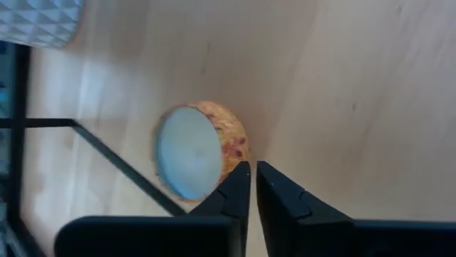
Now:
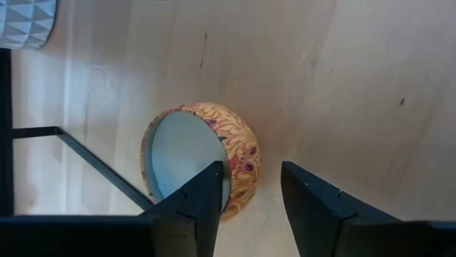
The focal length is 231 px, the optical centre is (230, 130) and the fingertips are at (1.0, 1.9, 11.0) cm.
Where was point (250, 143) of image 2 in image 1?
[240, 134]
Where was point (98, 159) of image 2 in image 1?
[107, 149]
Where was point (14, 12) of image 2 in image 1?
[43, 15]
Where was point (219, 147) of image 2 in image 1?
[215, 136]
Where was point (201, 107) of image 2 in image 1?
[203, 104]
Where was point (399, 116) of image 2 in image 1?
[352, 118]
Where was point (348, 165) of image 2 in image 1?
[314, 155]
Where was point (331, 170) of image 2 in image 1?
[302, 158]
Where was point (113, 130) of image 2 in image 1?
[123, 124]
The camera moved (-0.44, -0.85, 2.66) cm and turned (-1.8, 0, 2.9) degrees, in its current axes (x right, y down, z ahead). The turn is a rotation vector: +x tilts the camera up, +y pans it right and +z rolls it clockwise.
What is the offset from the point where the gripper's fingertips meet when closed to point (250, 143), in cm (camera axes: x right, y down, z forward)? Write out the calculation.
In image 1: (240, 134)
Lens distortion: small
Corrected for the turn = (240, 134) rotated by (1.8, 0, -2.9) degrees = (240, 126)
Shift in y = 126 - 143 = -17 px
Pixels from centre = 126 - 130 = -4 px
Depth = (focal length * move down - pixels from centre * move ahead) / shift = (231 * (-0.85) - (-4) * 2.66) / (-17) = (-196.35 - (-10.64)) / (-17) = -185.71 / (-17) = 10.9 cm
Right of the camera = (x - centre x) * depth / focal length = (250 - 230) * 10.9 / 231 = 0.9 cm
Down from the camera = (y - centre y) * depth / focal length = (143 - 130) * 10.9 / 231 = 0.6 cm
From the fingertips = (right, down, depth) - fingertips = (0.9, 0.6, 10.9) - (1.0, 1.9, 11.0) = (-0.1, -1.3, -0.1) cm
Between the fingers? maybe
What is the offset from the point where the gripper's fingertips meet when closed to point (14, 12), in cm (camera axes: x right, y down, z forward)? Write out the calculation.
In image 1: (43, 15)
Lens distortion: small
Corrected for the turn = (43, 15) rotated by (1.8, 0, -2.9) degrees = (34, 16)
Shift in x = 34 - 14 = 20 px
Pixels from centre = 34 - 230 = -196 px
Depth = (focal length * move right - pixels from centre * move ahead) / shift = (231 * (-0.44) - (-196) * 2.66) / 20 = (-101.64 - (-521.36)) / 20 = 419.72 / 20 = 21.0 cm
Right of the camera = (x - centre x) * depth / focal length = (14 - 230) * 21.0 / 231 = -19.6 cm
Down from the camera = (y - centre y) * depth / focal length = (12 - 130) * 21.0 / 231 = -10.7 cm
From the fingertips = (right, down, depth) - fingertips = (-19.6, -10.7, 21.0) - (1.0, 1.9, 11.0) = (-20.6, -12.6, 10.0) cm
Between the fingers? no
